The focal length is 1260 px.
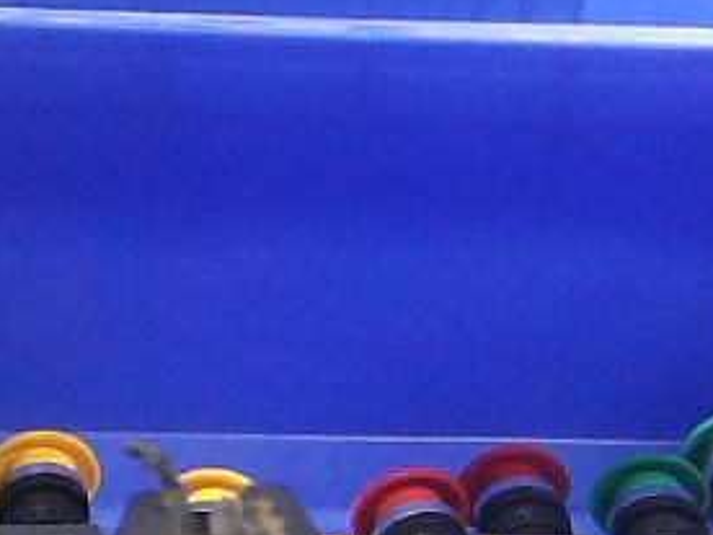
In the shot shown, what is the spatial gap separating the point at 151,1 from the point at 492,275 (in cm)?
33.6

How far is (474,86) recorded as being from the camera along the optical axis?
0.432 m

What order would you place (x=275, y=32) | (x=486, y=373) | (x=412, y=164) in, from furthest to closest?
(x=486, y=373) > (x=412, y=164) > (x=275, y=32)

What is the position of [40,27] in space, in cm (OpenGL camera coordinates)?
(-10.1, 7.7, -39.8)

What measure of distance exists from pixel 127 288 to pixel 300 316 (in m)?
0.064

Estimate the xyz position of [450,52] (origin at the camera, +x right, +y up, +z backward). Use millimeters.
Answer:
(31, 71, -426)

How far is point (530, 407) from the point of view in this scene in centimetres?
49.2

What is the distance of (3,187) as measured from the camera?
417mm

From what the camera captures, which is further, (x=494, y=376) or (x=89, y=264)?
(x=494, y=376)

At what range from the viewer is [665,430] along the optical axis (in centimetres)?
50.7

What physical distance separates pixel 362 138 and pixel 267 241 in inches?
1.93

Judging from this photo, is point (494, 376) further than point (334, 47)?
Yes

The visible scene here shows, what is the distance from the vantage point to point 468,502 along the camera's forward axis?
0.430 metres

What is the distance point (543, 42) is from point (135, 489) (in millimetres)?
207

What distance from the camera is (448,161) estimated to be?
0.442 metres

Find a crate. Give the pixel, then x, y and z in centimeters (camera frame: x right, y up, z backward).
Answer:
[228,187], at (-4.4, 2.7, -43.1)

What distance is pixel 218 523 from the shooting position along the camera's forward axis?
4.40 inches

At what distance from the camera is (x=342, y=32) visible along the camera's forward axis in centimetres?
41.8
